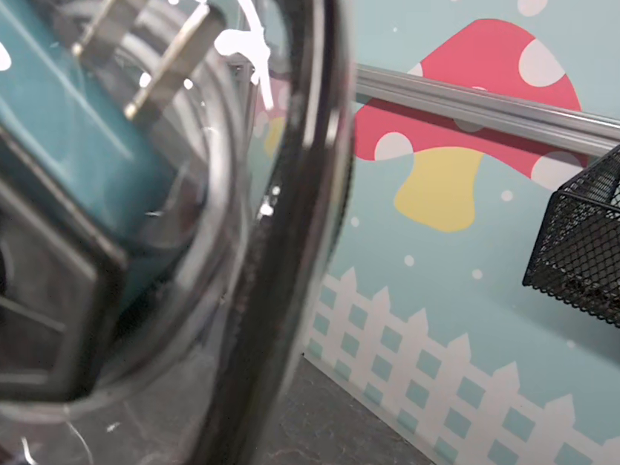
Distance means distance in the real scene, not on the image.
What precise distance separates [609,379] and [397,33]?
0.439 meters

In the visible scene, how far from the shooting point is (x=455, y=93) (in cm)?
61.7

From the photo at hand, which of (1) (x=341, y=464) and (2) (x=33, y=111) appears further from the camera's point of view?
(1) (x=341, y=464)

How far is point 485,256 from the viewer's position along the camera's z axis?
0.663 meters

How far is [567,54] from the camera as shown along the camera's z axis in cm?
57.5

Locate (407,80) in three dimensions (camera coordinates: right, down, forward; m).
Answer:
(0.109, -0.171, 0.654)

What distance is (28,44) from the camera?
0.187 ft

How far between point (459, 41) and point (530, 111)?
127 millimetres

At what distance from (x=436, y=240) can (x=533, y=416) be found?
0.223 metres

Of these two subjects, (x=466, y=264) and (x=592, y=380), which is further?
(x=466, y=264)

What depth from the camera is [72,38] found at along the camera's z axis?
59 millimetres

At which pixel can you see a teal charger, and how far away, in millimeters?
(39, 128), 55 millimeters

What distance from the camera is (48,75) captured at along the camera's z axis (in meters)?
0.056

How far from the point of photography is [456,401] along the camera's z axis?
71.8cm

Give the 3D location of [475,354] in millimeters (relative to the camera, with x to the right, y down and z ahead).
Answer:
(200, 146, 690)

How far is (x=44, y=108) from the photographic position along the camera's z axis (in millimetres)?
55

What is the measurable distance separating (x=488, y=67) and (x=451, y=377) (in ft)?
1.197
